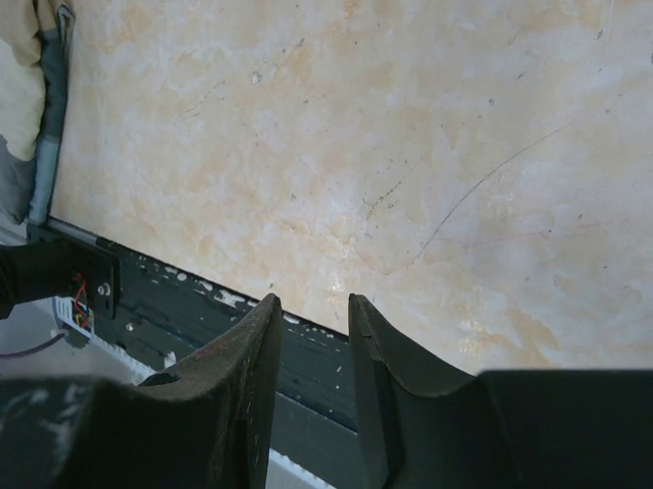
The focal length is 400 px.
1. Find the depth of the point at (464, 249).
[A] 22.3cm
[B] 75.6cm
[C] 41.0cm
A
2. Give me the depth of the point at (208, 138).
[A] 31.9cm
[B] 14.7cm
[C] 21.6cm
A
3. Can you tell me which is farther away, the point at (619, 234) or the point at (79, 102)?
[A] the point at (619, 234)
[B] the point at (79, 102)
B
4. Estimate how far from the lens the point at (536, 294) is.
[A] 20.6cm
[B] 43.8cm
[C] 93.1cm
A
5. I'd like the distance from the camera to the point at (516, 76).
[A] 37.3cm
[B] 70.9cm
[C] 134.9cm
[D] 19.6cm
D
6. In three-dimensional space, how far apart are the point at (619, 234) and the point at (464, 249)?
[A] 7.1cm
[B] 11.7cm
A
7. How much distance lies between the point at (536, 294) and the point at (111, 211), point to point?
[A] 10.2cm
[B] 20.1cm
[C] 39.5cm
C
